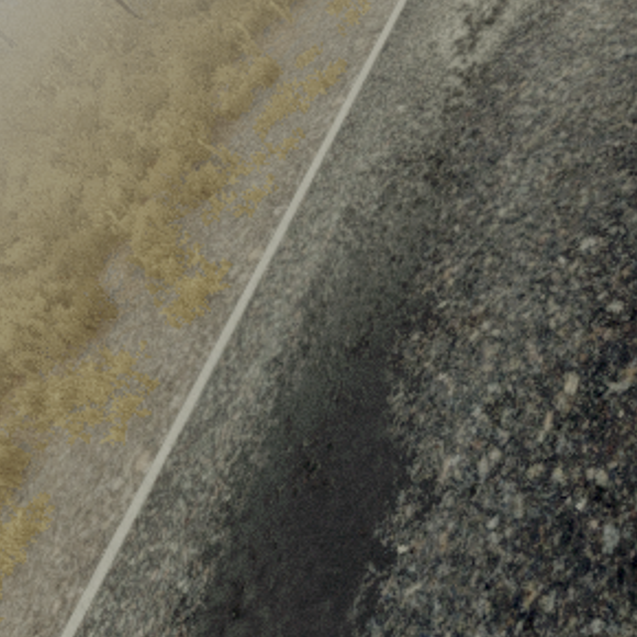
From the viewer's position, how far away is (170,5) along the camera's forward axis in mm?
13141

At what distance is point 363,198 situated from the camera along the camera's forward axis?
219 inches

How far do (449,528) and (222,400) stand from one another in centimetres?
239

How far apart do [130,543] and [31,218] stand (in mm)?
6062

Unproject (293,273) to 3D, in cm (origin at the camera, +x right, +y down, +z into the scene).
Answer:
(-16, -37, 567)

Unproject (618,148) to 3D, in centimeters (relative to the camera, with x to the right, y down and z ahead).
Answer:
(180, -103, 393)

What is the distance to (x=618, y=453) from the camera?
295 centimetres

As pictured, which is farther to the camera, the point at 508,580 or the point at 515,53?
the point at 515,53

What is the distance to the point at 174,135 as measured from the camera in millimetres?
8379

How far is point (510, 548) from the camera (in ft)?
10.1

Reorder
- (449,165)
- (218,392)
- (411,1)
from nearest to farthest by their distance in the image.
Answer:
(449,165) < (218,392) < (411,1)

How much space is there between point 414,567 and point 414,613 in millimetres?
204

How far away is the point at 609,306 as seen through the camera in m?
3.38

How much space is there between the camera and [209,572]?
4.36 m

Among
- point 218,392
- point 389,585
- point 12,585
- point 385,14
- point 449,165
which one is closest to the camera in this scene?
point 389,585

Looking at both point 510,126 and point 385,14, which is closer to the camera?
point 510,126

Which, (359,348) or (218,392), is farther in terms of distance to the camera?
(218,392)

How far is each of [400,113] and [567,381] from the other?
3.41 m

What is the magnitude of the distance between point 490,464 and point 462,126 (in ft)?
9.34

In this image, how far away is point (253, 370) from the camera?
5.26m

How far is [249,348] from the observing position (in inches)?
216

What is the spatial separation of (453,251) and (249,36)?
6493mm

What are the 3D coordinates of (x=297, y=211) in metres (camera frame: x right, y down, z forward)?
(-0.15, -0.95, 6.24)
